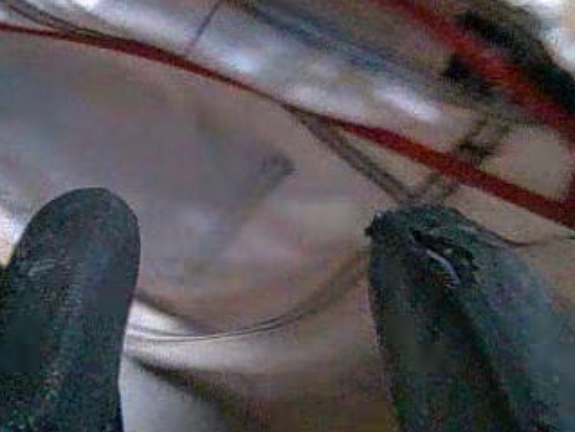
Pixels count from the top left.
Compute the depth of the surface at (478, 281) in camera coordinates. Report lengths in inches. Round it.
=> 3 inches.
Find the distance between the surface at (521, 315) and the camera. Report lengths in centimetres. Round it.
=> 7 centimetres.
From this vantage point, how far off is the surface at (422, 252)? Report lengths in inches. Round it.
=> 3 inches.
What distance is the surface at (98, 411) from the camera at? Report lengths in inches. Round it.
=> 3 inches.
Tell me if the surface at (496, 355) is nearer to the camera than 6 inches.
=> Yes.
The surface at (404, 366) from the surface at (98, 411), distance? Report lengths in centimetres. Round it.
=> 4 centimetres.
